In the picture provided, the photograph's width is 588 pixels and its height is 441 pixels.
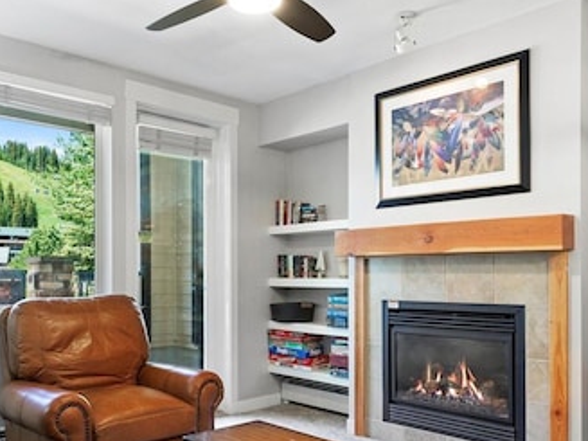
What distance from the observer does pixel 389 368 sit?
3822 mm

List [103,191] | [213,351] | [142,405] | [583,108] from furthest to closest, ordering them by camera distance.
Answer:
[213,351]
[103,191]
[583,108]
[142,405]

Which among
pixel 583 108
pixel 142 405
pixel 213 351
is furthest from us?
pixel 213 351

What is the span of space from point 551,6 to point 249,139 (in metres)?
2.38

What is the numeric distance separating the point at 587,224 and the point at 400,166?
1.18 metres

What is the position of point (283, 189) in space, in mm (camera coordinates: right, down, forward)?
(-114, -261, 5137)

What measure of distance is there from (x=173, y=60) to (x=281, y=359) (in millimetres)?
2519

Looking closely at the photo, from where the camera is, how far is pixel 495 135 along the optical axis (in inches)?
137

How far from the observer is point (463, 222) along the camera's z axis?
3455mm

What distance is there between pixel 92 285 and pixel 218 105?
70.1 inches

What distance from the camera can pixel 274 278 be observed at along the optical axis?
16.1 ft

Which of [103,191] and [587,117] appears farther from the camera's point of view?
[103,191]

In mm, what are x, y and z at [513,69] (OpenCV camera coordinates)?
(1224, -835, 3435)

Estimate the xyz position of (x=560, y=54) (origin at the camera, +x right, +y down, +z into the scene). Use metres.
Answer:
(1.41, -0.87, 3.29)

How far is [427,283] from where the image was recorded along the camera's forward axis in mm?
3695

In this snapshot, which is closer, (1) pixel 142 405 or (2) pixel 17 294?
(1) pixel 142 405

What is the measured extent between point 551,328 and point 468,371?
0.58 meters

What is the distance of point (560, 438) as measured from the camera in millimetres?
3025

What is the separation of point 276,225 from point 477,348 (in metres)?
2.07

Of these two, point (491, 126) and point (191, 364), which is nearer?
point (491, 126)

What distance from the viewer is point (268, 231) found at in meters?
4.90

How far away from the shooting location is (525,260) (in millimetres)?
3301

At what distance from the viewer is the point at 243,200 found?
4.74 m
